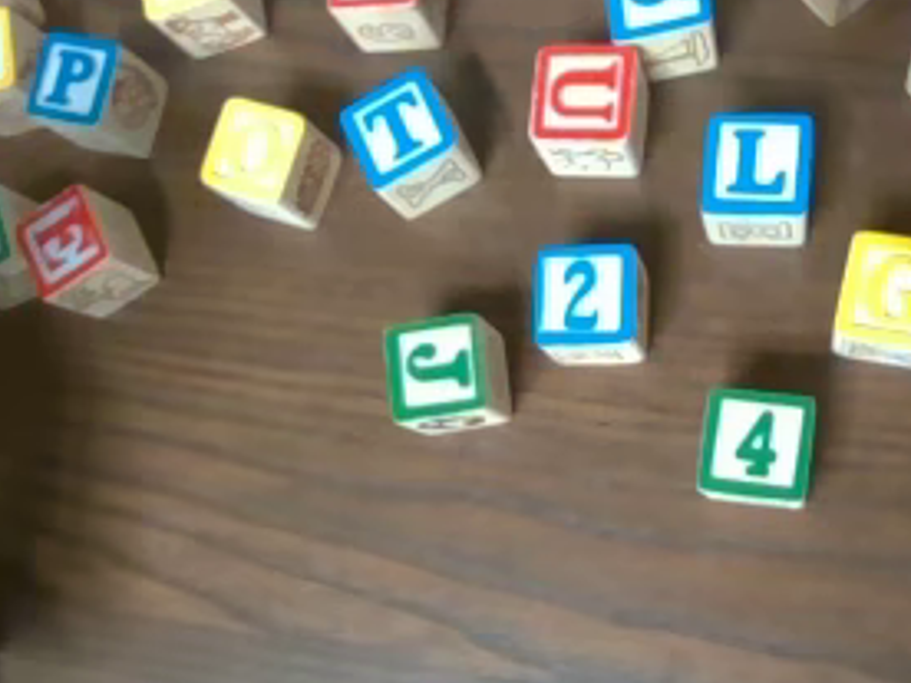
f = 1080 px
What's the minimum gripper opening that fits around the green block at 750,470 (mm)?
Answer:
approx. 29mm
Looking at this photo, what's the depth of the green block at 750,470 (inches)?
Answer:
approx. 11.8in
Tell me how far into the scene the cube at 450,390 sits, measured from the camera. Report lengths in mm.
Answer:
approx. 322mm
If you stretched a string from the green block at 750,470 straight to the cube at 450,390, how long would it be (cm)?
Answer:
approx. 9.2cm
